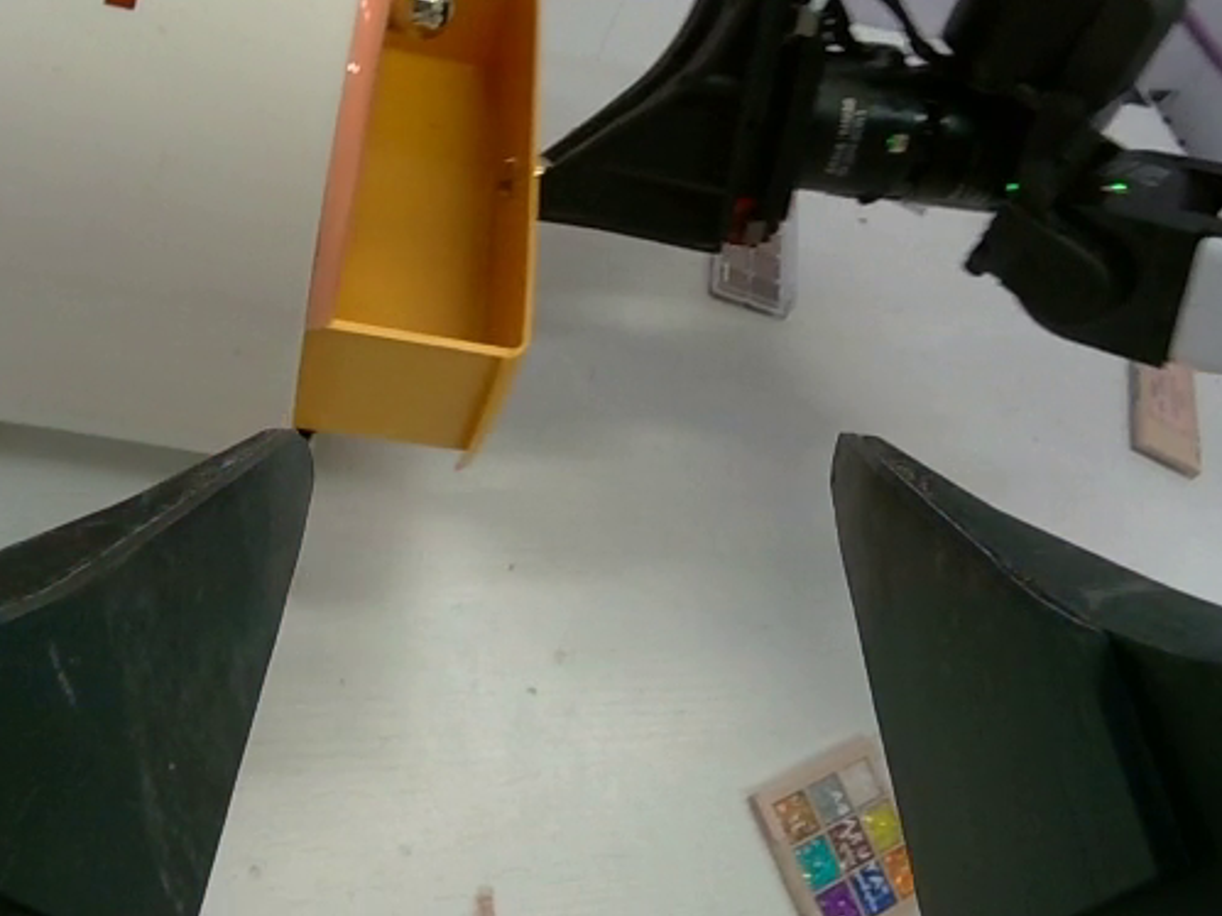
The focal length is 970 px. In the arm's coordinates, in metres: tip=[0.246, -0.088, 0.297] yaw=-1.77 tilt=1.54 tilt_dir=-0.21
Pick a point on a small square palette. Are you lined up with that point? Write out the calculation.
Small square palette: pixel (828, 819)
Going straight down, the gripper lands at: (334, 812)
Gap right in the picture ≈ 0.212 m
Gap up in the picture ≈ 0.012 m
Picture right, in the arm's axes = (cos(yaw), sin(yaw)) = (cos(-1.77), sin(-1.77)) = (-0.198, -0.980)
Picture up, in the arm's axes = (-sin(yaw), cos(yaw)) = (0.980, -0.198)
Move = gap right × picture right + gap up × picture up = 0.212 × (-0.198, -0.980) + 0.012 × (0.980, -0.198) = (-0.030, -0.210) m
Target = tip + move = (0.246, -0.088) + (-0.030, -0.210) = (0.216, -0.298) m
Length of the move = √((-0.030)² + (-0.210)²) = 0.212 m
Lined up (within 0.02 m)? 0.212 ≥ 0.02, so no
